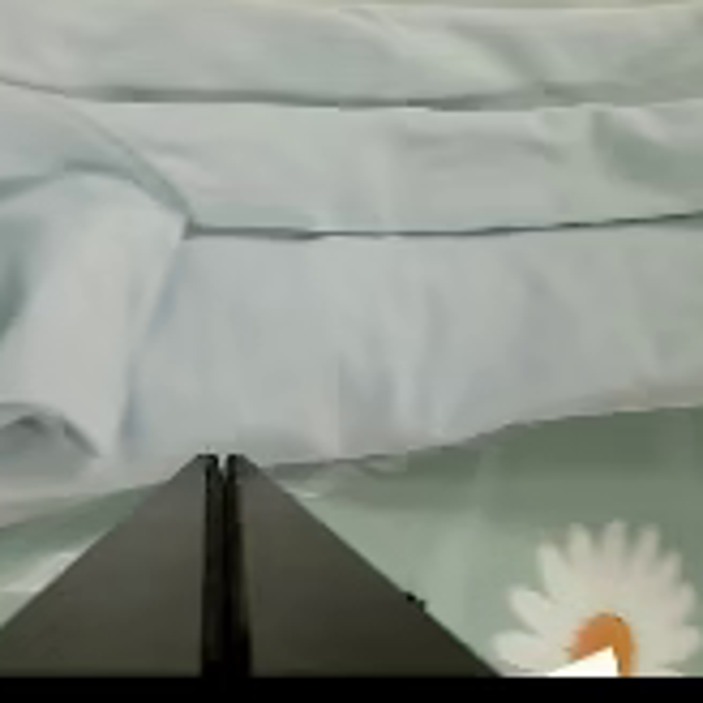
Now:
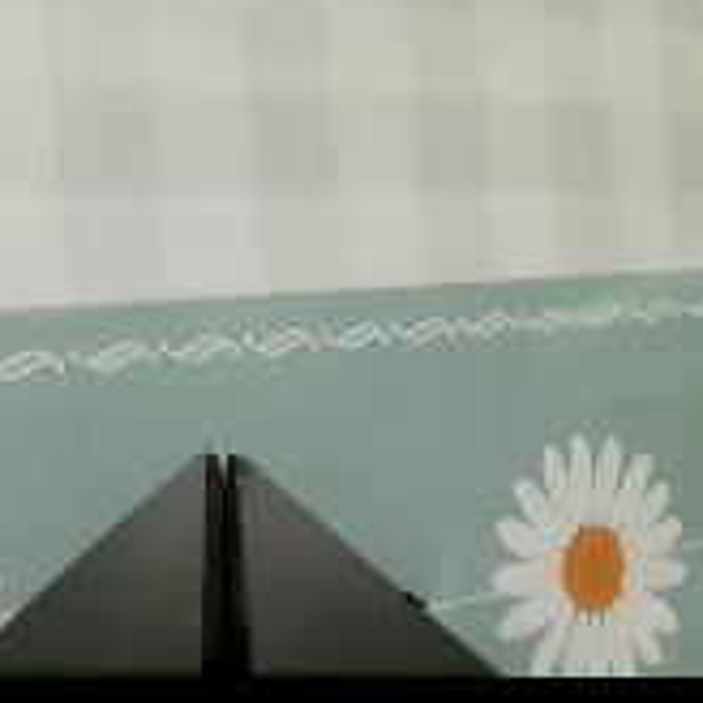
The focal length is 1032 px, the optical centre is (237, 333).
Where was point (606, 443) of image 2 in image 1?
[609, 525]
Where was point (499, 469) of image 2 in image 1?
[497, 576]
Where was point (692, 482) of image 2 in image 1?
[701, 544]
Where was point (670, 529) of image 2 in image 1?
[681, 598]
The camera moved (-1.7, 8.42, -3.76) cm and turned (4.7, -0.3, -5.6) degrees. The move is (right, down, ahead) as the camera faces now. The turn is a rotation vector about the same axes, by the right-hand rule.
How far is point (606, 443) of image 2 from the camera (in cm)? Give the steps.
Match in image 1: (609, 525)
Lens distortion: small
Without the rotation = (609, 525) rotated by (-4.7, 0.3, 5.6) degrees = (598, 651)
Disparity in y = 651 - 443 = 208 px
Pixels from centre = 651 - 333 = 318 px
Depth = (focal length * move down - pixels from centre * move ahead) / disparity = (1032 * 8.42 - 318 * (-3.76)) / 208 = (8689.44 - (-1195.68)) / 208 = 9885.12 / 208 = 47.5 cm
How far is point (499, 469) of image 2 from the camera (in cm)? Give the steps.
Match in image 1: (497, 576)
Lens distortion: small
Without the rotation = (497, 576) rotated by (-4.7, 0.3, 5.6) degrees = (479, 693)
Disparity in y = 693 - 469 = 224 px
Pixels from centre = 693 - 333 = 360 px
Depth = (focal length * move down - pixels from centre * move ahead) / disparity = (1032 * 8.42 - 360 * (-3.76)) / 224 = (8689.44 - (-1353.6)) / 224 = 10043.04 / 224 = 44.8 cm
